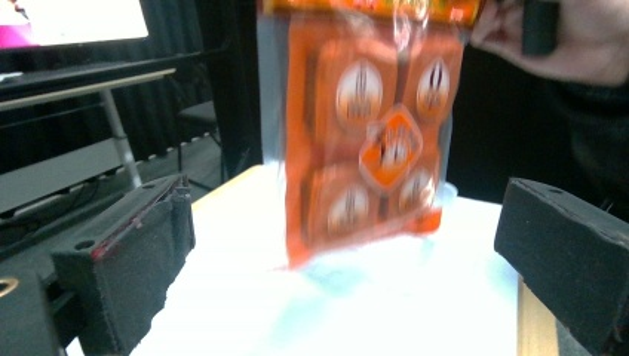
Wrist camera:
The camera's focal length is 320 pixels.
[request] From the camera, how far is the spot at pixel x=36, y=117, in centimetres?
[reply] 165.9 cm
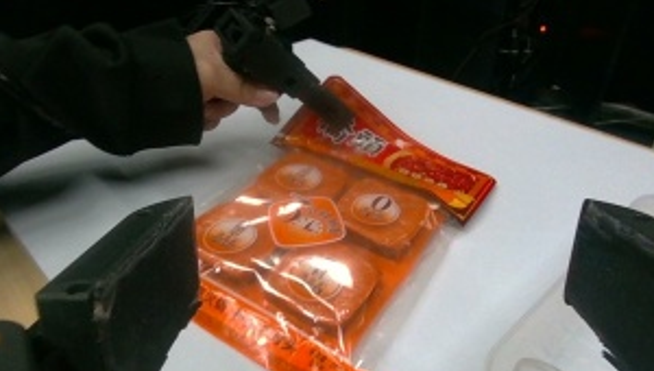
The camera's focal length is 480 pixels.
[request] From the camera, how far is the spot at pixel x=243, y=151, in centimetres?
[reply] 46.8 cm
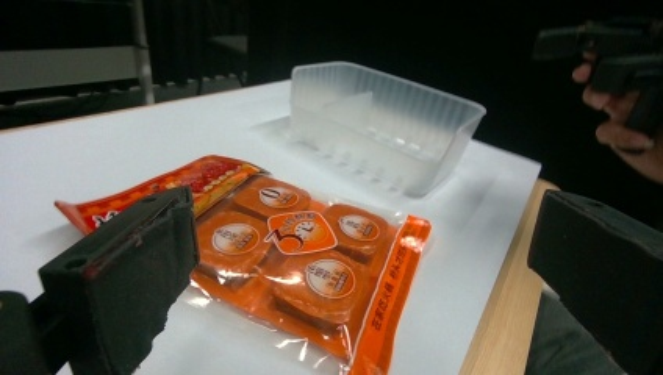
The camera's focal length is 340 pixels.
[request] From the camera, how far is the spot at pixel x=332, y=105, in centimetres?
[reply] 45.3 cm
